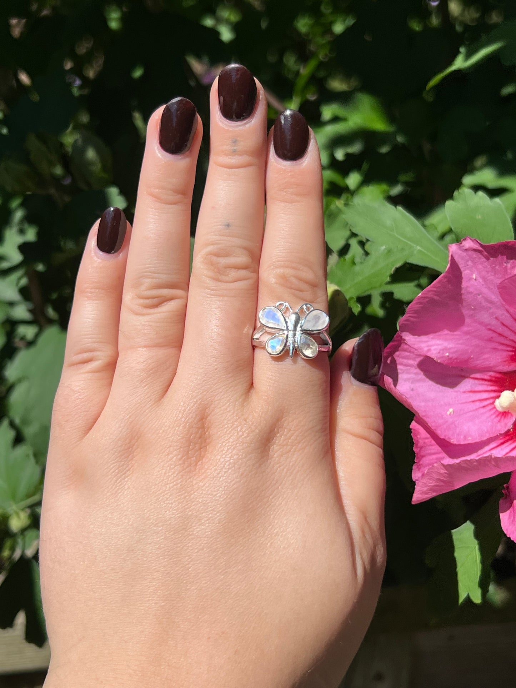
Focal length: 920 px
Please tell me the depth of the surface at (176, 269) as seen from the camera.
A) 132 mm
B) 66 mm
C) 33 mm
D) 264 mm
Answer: D) 264 mm
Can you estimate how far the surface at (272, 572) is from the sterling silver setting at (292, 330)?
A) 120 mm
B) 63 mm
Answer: B) 63 mm
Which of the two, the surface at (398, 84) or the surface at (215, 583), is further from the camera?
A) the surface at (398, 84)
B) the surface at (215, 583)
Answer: A) the surface at (398, 84)
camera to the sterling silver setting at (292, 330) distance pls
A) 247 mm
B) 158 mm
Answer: A) 247 mm
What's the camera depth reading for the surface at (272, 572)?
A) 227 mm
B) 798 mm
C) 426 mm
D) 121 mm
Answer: A) 227 mm
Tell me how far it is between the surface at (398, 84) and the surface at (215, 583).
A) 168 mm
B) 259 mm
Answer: A) 168 mm
